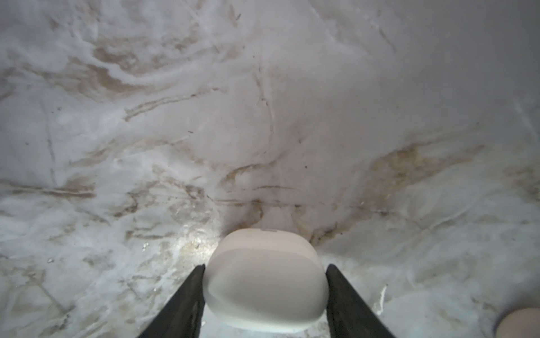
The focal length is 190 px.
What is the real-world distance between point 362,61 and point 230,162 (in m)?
0.082

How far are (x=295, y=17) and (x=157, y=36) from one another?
0.070 m

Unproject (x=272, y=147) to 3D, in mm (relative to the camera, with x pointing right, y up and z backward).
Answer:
(3, 10, -101)

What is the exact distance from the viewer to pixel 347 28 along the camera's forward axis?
9.0 cm

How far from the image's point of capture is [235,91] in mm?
98

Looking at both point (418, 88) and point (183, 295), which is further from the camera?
point (418, 88)

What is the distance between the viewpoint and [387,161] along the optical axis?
0.099 meters

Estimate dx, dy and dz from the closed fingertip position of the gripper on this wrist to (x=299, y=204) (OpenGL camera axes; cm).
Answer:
(2.0, 3.1, -1.1)

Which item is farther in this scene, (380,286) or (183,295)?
(380,286)

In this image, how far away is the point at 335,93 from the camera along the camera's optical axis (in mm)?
95

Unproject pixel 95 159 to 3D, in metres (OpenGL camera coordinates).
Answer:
(-0.097, 0.004, -0.107)

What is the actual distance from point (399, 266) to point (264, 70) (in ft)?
0.414

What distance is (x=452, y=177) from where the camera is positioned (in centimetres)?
9.9

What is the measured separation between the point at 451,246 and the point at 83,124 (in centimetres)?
21.4

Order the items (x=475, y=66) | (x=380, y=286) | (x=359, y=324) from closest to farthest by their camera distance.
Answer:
(x=359, y=324) → (x=475, y=66) → (x=380, y=286)

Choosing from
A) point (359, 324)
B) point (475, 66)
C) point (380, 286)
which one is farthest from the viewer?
point (380, 286)

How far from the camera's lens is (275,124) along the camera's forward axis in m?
0.099

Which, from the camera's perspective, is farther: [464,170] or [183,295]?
[464,170]

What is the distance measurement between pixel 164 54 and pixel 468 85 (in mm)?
151

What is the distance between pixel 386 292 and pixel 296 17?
0.149m

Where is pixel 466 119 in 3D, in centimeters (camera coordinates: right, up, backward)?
(10.0, 2.2, -9.4)

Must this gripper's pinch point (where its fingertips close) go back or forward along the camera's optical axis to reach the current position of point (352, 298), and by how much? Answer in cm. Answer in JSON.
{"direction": "back", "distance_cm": 2.4}

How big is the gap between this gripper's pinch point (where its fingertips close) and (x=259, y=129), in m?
0.069

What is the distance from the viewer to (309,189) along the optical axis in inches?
4.08

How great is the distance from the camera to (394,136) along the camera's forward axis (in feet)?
0.318

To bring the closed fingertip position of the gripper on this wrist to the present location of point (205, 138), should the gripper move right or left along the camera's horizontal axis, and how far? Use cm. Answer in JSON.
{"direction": "left", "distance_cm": 3.2}

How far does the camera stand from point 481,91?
0.301 ft
